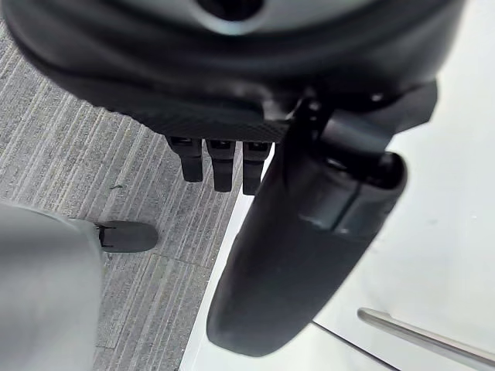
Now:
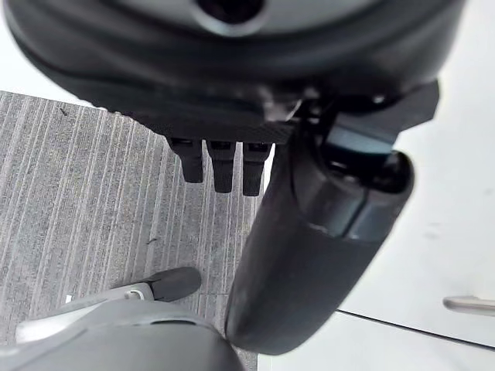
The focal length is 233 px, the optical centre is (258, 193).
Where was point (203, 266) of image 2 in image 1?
[163, 227]
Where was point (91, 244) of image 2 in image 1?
[51, 172]
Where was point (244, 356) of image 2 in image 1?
[178, 321]
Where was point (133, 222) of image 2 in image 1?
[101, 163]
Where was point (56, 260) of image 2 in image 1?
[9, 178]
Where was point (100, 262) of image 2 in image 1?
[56, 193]
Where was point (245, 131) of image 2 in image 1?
on the gripper
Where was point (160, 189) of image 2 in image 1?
[139, 137]
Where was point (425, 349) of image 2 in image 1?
[333, 351]
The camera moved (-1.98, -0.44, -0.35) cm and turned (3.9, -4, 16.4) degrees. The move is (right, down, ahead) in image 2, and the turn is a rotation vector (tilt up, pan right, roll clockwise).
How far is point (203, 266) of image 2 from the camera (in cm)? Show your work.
Match in image 1: (163, 227)
Lens distortion: small
Corrected for the turn = (163, 227) rotated by (-3.9, 4, -16.4) degrees = (195, 265)
Parallax in x = 195 - 203 = -8 px, too small to triangulate
Estimated depth: about 59.3 cm
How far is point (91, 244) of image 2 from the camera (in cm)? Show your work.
Match in image 1: (51, 172)
Lens distortion: small
Corrected for the turn = (51, 172) rotated by (-3.9, 4, -16.4) degrees = (82, 242)
Parallax in x = 82 - 91 = -9 px, too small to triangulate
Estimated depth: about 53.9 cm
